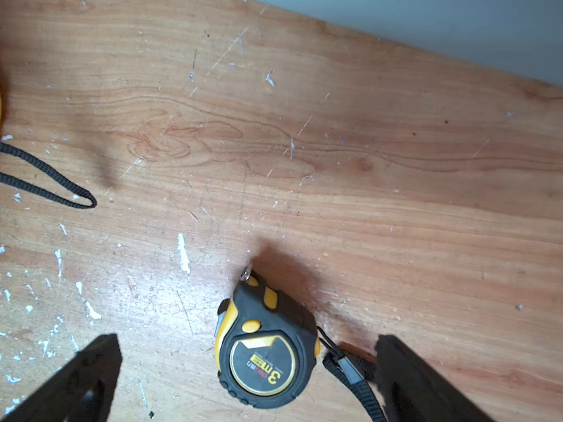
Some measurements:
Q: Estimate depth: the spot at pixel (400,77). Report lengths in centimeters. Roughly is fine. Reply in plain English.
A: The range from the camera to the spot at pixel (400,77) is 16 cm.
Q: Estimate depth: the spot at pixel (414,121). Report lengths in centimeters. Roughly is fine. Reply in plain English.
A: The range from the camera to the spot at pixel (414,121) is 17 cm.
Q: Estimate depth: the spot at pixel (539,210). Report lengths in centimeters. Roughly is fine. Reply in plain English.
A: The range from the camera to the spot at pixel (539,210) is 17 cm.
